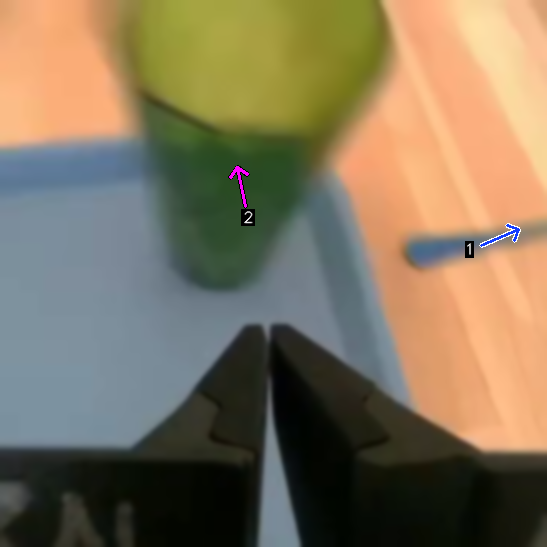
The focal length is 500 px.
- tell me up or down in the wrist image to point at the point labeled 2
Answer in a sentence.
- From the wrist cam's viewpoint, getting the tool on the point labeled 2 means going up.
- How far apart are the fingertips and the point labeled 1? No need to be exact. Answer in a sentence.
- The Euclidean distance from the gripper fingertips to the point labeled 1 is 29 cm.
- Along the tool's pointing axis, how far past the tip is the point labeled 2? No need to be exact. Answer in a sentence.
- For the fingertips to be even with the point labeled 2, the arm must advance 7 cm.
